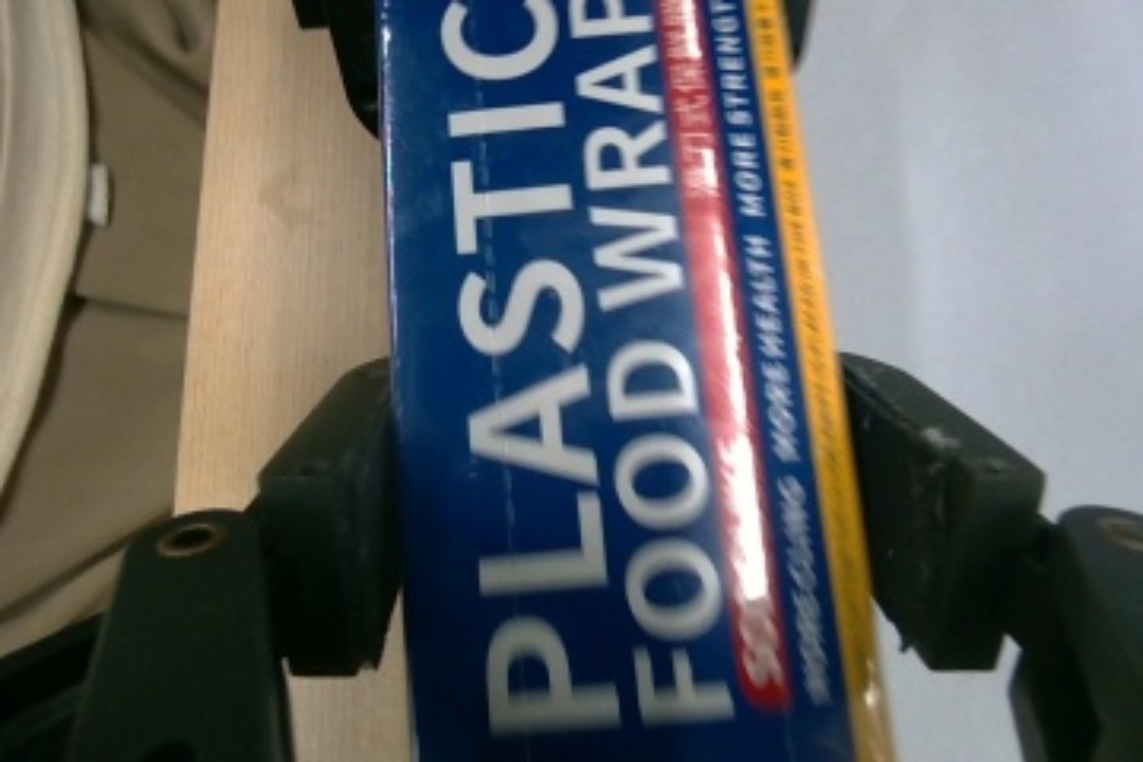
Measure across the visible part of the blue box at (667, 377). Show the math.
True size ≈ 4.9 cm
Opposite edges: (394, 391), (835, 370)
Size in pixels = sqrt((835 - 394)^2 + (391 - 370)^2) = 441 px
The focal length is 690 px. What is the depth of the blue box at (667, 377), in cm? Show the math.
Depth = focal length * true size / size in pixels = 690 * 4.9 / 441 = 7.7 cm
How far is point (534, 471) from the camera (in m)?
0.073
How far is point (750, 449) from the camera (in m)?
0.083
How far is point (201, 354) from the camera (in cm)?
18.7
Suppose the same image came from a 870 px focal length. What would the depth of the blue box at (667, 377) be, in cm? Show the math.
Depth = focal length * true size / size in pixels = 870 * 4.9 / 441 = 9.7 cm
